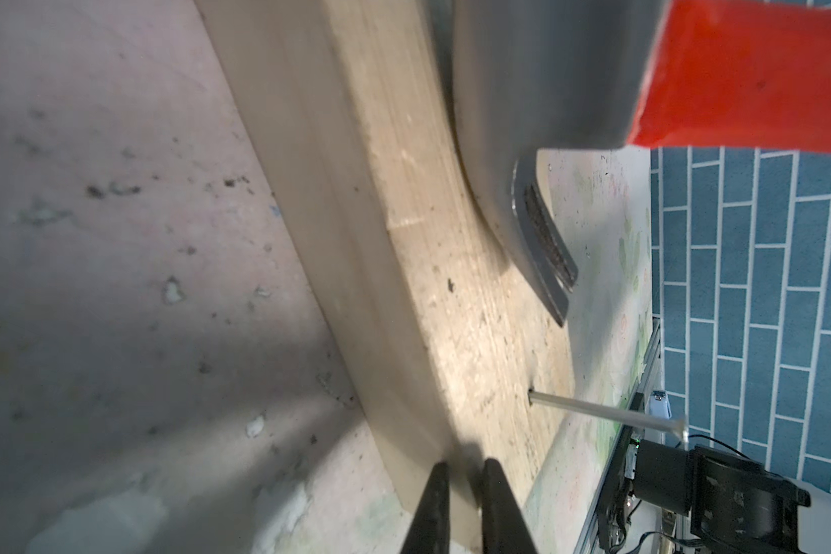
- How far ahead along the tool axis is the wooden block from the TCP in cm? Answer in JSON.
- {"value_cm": 0.6}
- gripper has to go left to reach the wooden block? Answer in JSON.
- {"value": true}
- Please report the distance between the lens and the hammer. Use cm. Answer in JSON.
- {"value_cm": 6.7}
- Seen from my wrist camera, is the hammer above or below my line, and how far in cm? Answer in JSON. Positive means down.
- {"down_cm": -9.3}
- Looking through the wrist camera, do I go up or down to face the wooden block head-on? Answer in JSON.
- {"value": "up"}
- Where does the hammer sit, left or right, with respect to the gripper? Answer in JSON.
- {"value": "right"}
